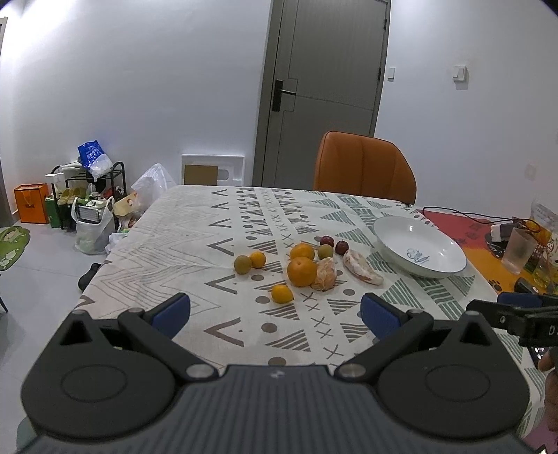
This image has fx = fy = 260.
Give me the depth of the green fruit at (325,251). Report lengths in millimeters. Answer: Depth: 419 mm.
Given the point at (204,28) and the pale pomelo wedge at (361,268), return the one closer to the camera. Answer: The pale pomelo wedge at (361,268) is the nearer one.
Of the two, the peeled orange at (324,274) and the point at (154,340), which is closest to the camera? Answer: the point at (154,340)
